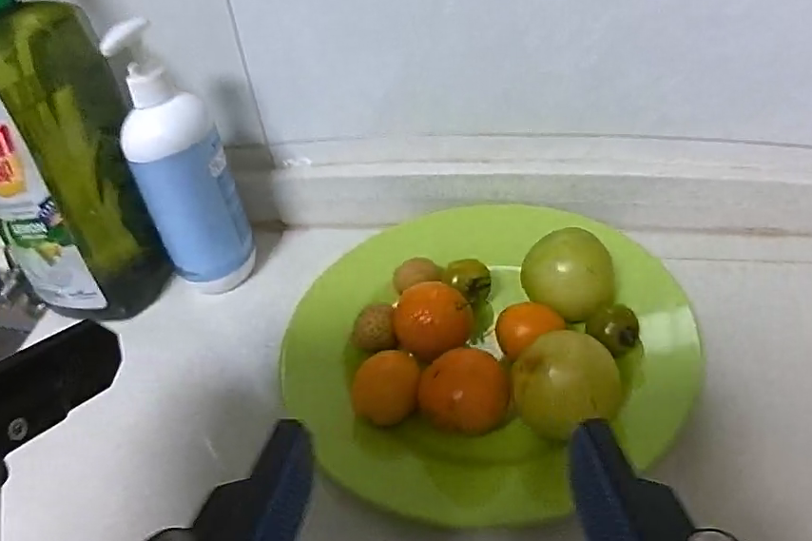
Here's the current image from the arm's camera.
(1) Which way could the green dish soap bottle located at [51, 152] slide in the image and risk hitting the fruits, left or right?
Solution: Right.
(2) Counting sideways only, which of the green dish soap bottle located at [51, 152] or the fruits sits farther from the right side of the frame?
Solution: The green dish soap bottle.
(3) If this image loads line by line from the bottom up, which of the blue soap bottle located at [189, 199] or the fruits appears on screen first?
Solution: The fruits.
